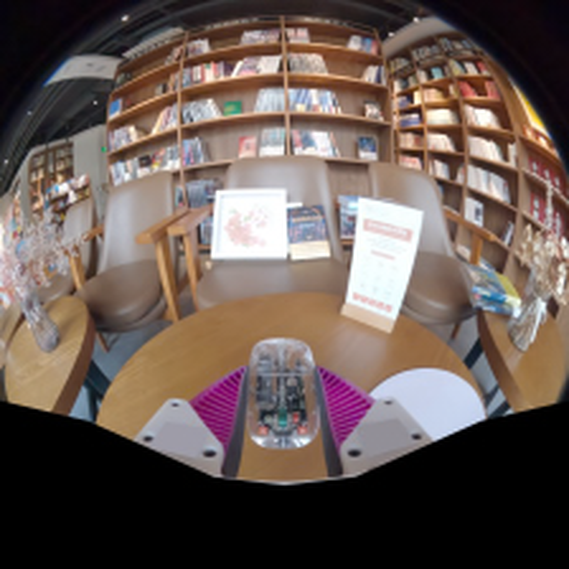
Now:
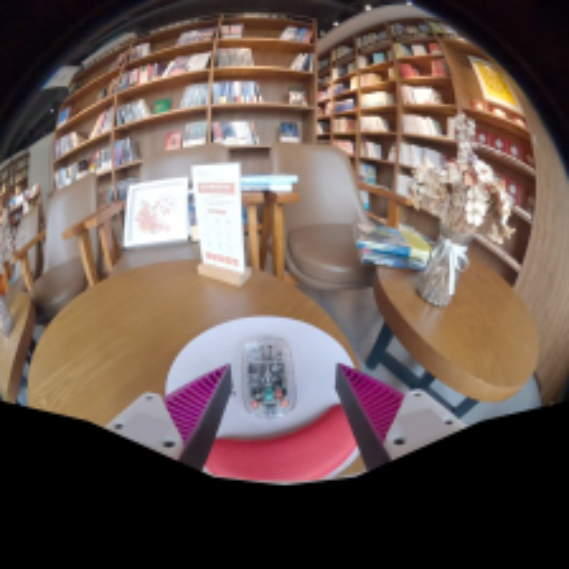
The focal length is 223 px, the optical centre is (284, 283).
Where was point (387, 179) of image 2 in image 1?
[455, 200]
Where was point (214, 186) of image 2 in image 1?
[385, 228]
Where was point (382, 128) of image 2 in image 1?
[449, 147]
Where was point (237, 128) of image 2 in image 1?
[317, 138]
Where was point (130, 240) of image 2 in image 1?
[219, 251]
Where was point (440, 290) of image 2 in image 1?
[526, 338]
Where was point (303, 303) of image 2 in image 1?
[446, 352]
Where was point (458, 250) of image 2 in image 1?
[542, 306]
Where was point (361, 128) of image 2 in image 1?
[429, 145]
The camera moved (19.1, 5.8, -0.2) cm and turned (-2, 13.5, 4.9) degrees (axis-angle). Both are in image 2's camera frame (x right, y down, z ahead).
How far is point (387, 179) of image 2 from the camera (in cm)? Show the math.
Match in image 1: (455, 200)
Lens distortion: too large to triangulate
Depth by eye ≈ 244.7 cm
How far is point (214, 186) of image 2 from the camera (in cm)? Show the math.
Match in image 1: (385, 228)
Lens distortion: too large to triangulate
Depth by eye ≈ 34.0 cm
